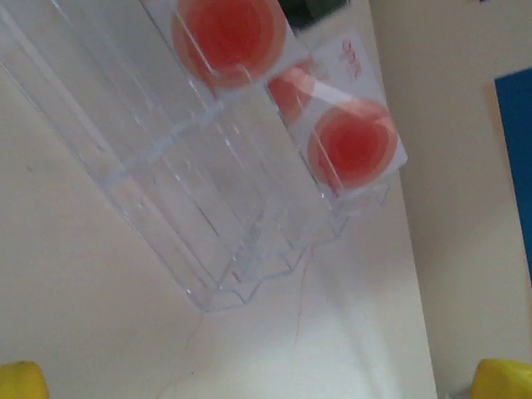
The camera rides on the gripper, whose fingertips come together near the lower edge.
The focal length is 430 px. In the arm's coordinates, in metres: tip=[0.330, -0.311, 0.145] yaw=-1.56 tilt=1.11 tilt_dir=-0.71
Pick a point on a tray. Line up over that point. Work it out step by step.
Tray: pixel (174, 203)
Spot straight below the gripper: (2, 370)
Error right in the image ≈ 0.079 m
Error up in the image ≈ 0.091 m
Image right, in the arm's axes = (cos(yaw), sin(yaw)) = (cos(-1.56), sin(-1.56)) = (0.011, -1.000)
Image up, in the arm's axes = (-sin(yaw), cos(yaw)) = (1.000, 0.011)
Move = error right × image right + error up × image up = 0.079 × (0.011, -1.000) + 0.091 × (1.000, 0.011) = (0.092, -0.078) m
Goal = tip + move = (0.330, -0.311) + (0.092, -0.078) = (0.422, -0.389) m
Length of the move = √(0.092² + (-0.078)²) = 0.121 m
Lined up before moving (within 0.02 m)? 0.121 ≥ 0.02, so no
